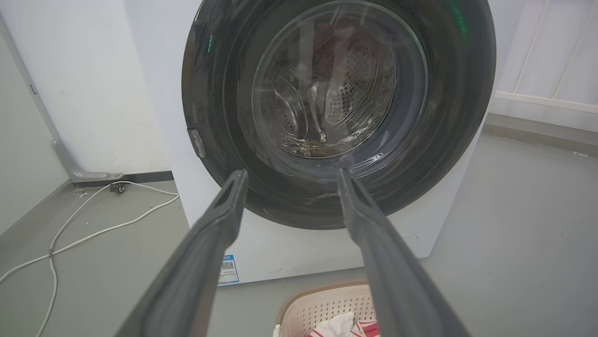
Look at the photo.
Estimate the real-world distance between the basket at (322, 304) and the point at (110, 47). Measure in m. 1.065 m
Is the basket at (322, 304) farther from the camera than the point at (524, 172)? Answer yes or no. no
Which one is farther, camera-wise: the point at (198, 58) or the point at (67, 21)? the point at (67, 21)
